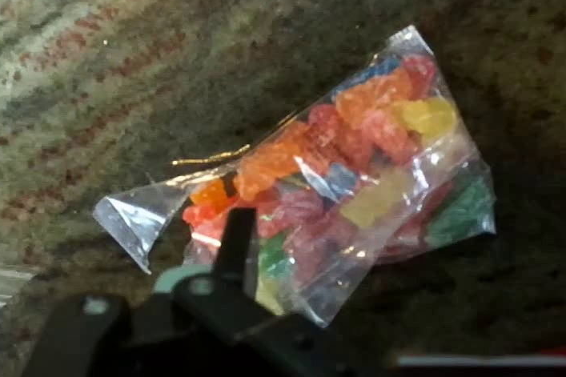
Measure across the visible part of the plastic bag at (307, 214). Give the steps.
Actual size ≈ 6.5 cm
Edge pixels: (265, 138), (352, 292)
Size in pixels = √((352 − 265)² + (292 − 138)²) = 177 px
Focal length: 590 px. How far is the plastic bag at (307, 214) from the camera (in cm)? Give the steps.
Distance from the camera = focal length × actual size / size in pixels = 590 × 6.5 / 177 = 21.7 cm
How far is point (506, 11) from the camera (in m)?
0.23
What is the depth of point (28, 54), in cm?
22.8
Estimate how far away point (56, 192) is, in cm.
23.9
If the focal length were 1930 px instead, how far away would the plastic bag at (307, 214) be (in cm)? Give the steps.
Distance from the camera = focal length × actual size / size in pixels = 1930 × 6.5 / 177 = 70.9 cm
